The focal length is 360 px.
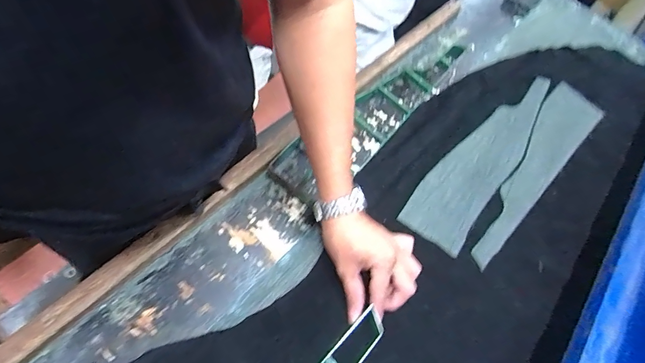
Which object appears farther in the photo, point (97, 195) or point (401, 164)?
point (401, 164)

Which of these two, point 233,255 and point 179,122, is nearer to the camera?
point 179,122

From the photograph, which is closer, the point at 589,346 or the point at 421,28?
the point at 589,346

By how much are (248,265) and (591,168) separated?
571 millimetres

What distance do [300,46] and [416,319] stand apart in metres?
0.349

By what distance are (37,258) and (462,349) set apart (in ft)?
4.864

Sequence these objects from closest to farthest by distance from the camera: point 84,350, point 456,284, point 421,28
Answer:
point 84,350 < point 456,284 < point 421,28

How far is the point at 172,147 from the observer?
29.0 centimetres

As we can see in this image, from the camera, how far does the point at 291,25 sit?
36.6cm

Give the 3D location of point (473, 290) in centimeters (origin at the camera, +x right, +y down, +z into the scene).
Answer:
(19.9, 14.3, 47.0)

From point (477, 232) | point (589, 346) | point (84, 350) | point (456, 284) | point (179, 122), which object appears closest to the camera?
point (179, 122)

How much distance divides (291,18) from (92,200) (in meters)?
0.250

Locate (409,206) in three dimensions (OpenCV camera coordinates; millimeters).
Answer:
(127, 36, 525)

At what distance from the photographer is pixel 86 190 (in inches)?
10.97

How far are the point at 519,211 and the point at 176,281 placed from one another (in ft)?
1.628

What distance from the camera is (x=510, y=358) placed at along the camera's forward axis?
415 mm

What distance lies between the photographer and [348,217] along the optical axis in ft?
1.427

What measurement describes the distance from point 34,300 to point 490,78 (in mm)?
1508

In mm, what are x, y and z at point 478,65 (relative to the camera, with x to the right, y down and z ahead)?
(325, -241, 751)

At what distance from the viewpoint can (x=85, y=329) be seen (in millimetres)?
402

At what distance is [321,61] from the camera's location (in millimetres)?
366

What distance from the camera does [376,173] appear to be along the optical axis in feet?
1.815

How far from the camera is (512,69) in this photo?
2.416 feet
